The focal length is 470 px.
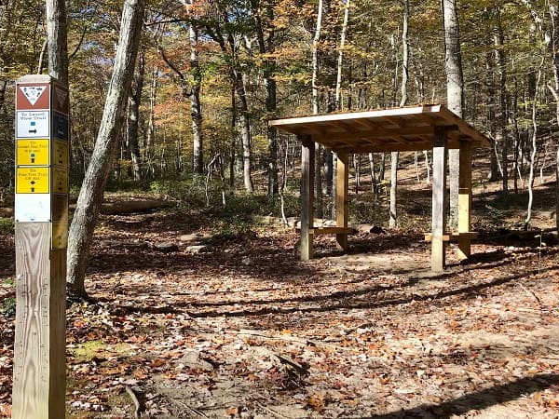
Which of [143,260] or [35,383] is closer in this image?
[35,383]

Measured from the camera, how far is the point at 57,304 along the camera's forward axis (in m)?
2.50

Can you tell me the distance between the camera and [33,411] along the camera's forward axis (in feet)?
8.07

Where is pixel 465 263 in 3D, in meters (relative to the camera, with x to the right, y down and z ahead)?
(3.87, 1.14, 9.93)

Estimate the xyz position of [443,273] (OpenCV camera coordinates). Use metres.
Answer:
(3.12, 1.21, 9.04)

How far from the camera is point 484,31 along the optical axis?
1960cm

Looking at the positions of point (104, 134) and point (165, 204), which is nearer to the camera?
point (104, 134)

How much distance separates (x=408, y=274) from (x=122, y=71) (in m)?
6.21

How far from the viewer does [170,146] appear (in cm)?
3210

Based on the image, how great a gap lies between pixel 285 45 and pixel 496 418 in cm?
1908

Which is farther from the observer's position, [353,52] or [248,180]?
[248,180]

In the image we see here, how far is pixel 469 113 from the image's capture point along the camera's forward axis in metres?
28.4

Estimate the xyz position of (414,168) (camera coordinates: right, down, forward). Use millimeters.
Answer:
(9963, -3077, 35190)

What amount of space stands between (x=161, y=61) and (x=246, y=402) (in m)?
19.9

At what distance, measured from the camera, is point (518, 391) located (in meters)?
4.19

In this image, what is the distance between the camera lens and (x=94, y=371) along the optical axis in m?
4.10

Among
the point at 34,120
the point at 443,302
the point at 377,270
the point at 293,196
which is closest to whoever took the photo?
the point at 34,120

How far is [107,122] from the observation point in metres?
5.58

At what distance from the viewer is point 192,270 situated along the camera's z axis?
9.61 m

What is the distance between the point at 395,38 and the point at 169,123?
12.9 meters

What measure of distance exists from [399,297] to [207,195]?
453 inches

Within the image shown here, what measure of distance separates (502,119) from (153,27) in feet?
58.0

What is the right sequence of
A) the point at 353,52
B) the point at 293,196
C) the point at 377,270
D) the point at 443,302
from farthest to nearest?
the point at 293,196, the point at 353,52, the point at 377,270, the point at 443,302
